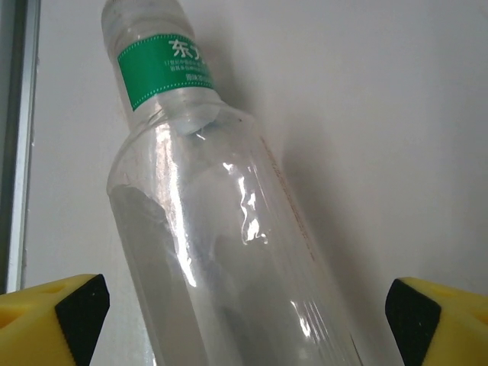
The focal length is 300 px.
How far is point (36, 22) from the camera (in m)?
0.184
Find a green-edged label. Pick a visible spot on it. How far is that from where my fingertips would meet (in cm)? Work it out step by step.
Where the fingertips would meet: pixel (246, 290), depth ≈ 9.4 cm
Green-edged label: pixel (162, 62), depth ≈ 11.5 cm
Forward = object depth − fingertip depth = 11.5 − 9.4 = 2.1 cm
Right of the fingertips ≈ -3.2 cm
Down from the fingertips ≈ -8.0 cm
Total distance = √(forward² + right² + down²) = √(2.1² + (-3.2)² + (-8.0)²) = 8.9 cm
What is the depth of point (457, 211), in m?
0.134
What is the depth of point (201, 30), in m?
0.165
